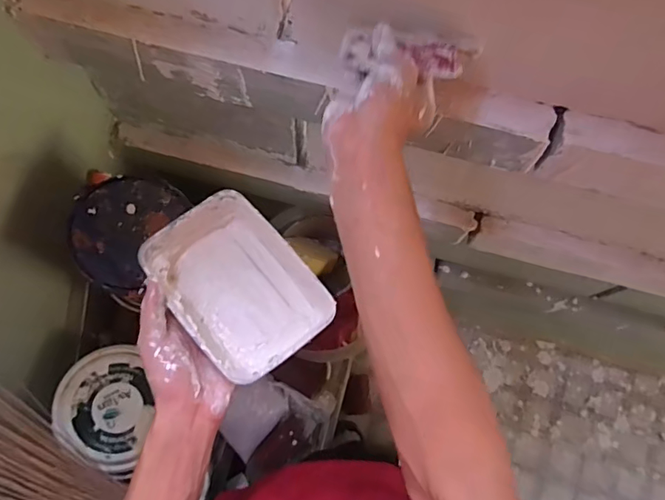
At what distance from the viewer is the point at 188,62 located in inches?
20.79

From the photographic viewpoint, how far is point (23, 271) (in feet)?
2.084

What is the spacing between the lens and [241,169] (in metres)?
0.781

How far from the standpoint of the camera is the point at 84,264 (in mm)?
603

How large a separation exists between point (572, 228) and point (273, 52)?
0.510m

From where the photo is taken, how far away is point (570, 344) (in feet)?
4.857

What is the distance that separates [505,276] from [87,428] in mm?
791

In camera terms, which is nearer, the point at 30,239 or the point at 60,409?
the point at 30,239

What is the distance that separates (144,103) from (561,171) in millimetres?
564

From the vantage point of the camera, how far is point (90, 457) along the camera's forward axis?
70.6 cm

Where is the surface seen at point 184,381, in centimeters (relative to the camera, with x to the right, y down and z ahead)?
(-11.8, 10.4, 39.5)

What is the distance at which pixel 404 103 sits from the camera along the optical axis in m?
0.348

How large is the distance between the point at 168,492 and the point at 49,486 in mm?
307

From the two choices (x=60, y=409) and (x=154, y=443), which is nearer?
(x=154, y=443)

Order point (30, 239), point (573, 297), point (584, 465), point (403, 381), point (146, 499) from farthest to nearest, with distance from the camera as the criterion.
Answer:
point (584, 465) → point (573, 297) → point (30, 239) → point (146, 499) → point (403, 381)

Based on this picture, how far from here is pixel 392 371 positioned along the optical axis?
346mm

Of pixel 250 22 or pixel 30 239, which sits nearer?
pixel 250 22

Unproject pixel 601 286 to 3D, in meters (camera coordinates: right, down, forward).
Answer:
(0.532, 0.072, 0.981)

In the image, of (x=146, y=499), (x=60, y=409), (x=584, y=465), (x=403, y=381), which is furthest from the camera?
(x=584, y=465)

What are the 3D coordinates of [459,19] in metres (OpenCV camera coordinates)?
(0.110, -0.200, 0.431)

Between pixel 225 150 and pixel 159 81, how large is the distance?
0.435 feet

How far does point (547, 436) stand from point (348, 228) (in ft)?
4.492

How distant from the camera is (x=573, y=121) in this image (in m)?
0.496
